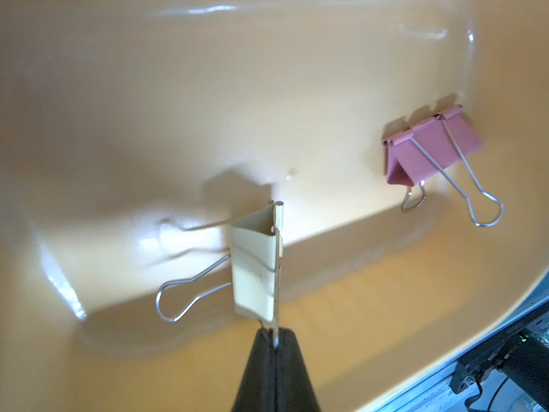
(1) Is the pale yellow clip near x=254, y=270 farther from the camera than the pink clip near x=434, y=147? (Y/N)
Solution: N
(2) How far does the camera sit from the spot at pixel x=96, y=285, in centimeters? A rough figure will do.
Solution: 11 centimeters
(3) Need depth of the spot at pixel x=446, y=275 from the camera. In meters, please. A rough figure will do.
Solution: 0.15 meters
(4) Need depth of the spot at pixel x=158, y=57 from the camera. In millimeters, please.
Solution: 83 millimeters
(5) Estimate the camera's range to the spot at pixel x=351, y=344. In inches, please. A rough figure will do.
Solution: 5 inches
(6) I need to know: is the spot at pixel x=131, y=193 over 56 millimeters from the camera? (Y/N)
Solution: Y
